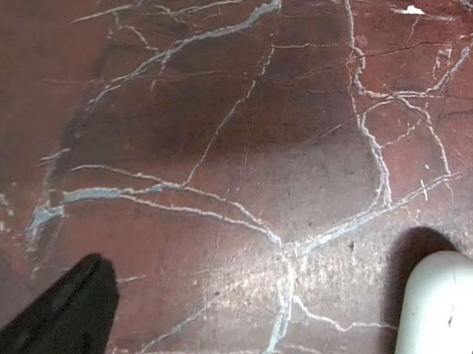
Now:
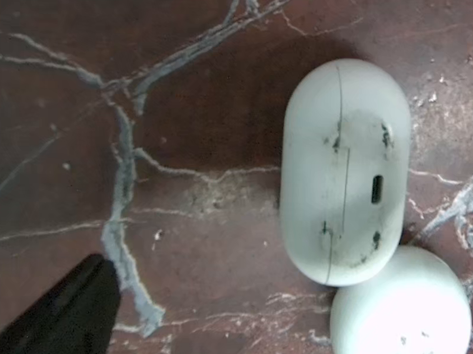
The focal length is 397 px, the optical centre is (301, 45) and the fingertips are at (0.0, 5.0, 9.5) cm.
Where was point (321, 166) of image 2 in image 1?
[437, 336]
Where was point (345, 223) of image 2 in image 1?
out of view
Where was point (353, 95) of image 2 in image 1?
[462, 284]
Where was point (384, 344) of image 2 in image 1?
out of view
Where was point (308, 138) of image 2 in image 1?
[429, 312]
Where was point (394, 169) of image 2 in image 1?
out of view
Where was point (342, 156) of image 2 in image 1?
[453, 330]
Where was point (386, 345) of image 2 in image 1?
out of view
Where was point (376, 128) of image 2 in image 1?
out of view
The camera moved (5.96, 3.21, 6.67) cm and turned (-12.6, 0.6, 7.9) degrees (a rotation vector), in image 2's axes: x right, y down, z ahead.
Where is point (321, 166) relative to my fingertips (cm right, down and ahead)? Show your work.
Same point in image 1: (437, 336)
Lens distortion: small
Corrected for the turn = (437, 336) rotated by (12.6, -0.6, -7.9) degrees = (446, 201)
Parallax in x = 446 - 321 = 125 px
Pixels from centre = 446 - 301 = 145 px
Depth = (focal length * move right - pixels from centre * move ahead) / parallax = (397 * 5.96 - 145 * 6.67) / 125 = (2366.12 - 967.15) / 125 = 1398.97 / 125 = 11.2 cm
Right of the camera ≈ 0.6 cm
Down from the camera ≈ 3.2 cm
From the fingertips = (right, down, depth) - fingertips = (0.6, 3.2, 11.2) - (0.0, 5.0, 9.5) = (0.6, -1.8, 1.7) cm
Between the fingers? no
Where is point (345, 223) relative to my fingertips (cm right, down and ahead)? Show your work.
Same point in image 1: out of view, so can't triangulate
Estimated depth ≈ 11.6 cm
Right of the camera ≈ 1.3 cm
Down from the camera ≈ 4.9 cm
From the fingertips = (right, down, depth) - fingertips = (1.3, 4.9, 11.6) - (0.0, 5.0, 9.5) = (1.3, -0.1, 2.1) cm
Between the fingers? no
